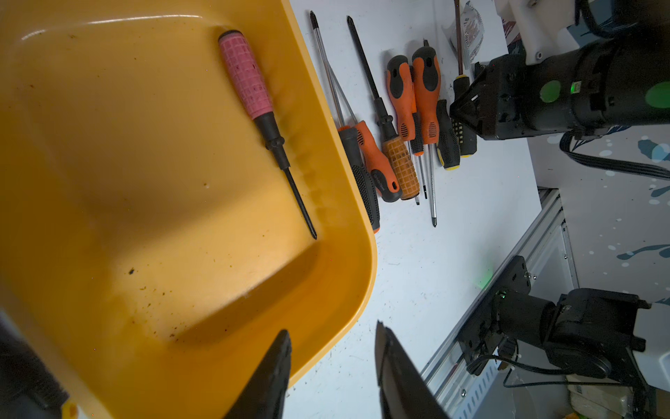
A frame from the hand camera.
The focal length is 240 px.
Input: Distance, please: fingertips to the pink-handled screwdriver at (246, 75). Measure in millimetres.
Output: 168 mm
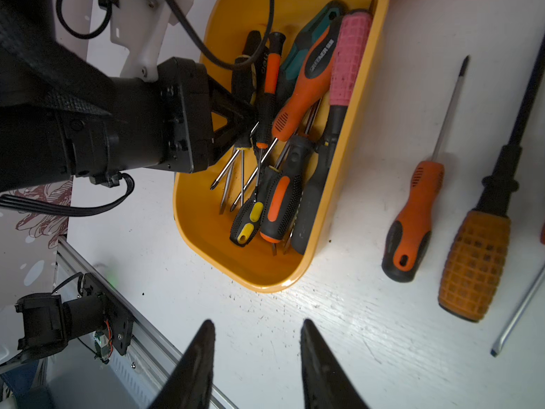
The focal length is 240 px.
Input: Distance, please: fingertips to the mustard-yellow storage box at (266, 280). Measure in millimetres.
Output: 96 mm
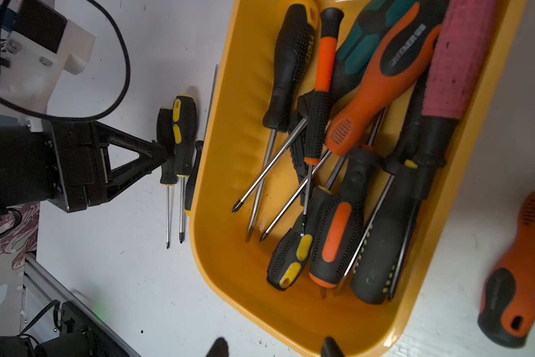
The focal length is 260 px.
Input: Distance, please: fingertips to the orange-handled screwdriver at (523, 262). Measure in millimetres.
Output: 148 mm
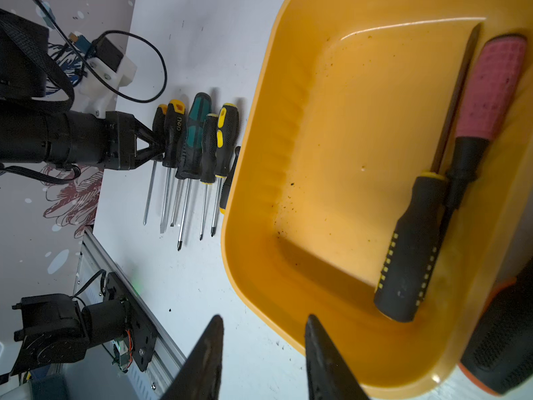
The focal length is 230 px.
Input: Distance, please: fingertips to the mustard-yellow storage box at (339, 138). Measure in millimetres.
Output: 161 mm
